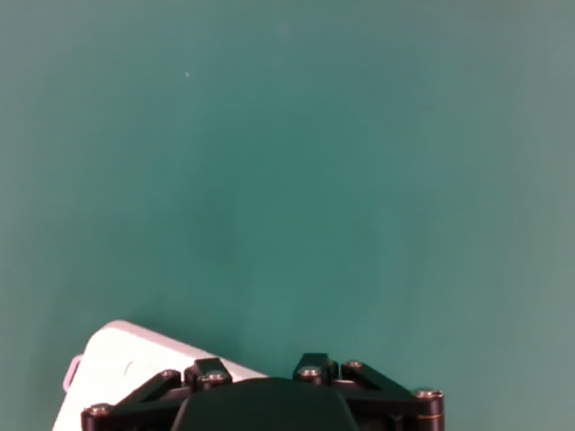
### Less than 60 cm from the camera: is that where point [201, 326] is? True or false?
True.

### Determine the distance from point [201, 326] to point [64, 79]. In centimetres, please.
16.3 cm.

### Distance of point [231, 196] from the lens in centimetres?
31.5 cm.

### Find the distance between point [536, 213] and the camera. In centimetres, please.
32.8 cm.

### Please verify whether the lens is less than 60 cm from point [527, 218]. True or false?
True.

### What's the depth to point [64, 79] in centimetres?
31.0 cm.

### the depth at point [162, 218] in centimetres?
31.2 cm.

